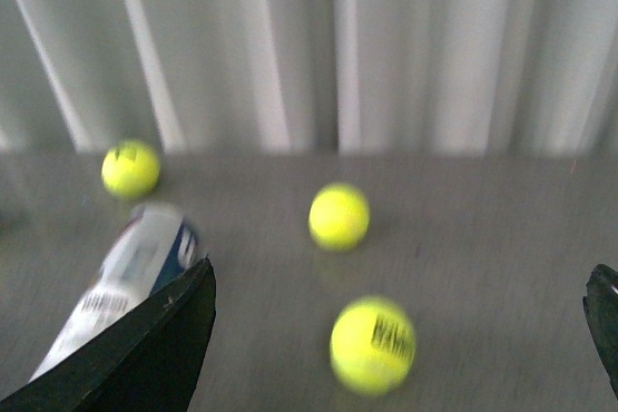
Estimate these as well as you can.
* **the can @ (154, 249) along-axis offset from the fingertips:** 24.3 cm
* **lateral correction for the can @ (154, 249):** left
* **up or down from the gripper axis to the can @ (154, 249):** down
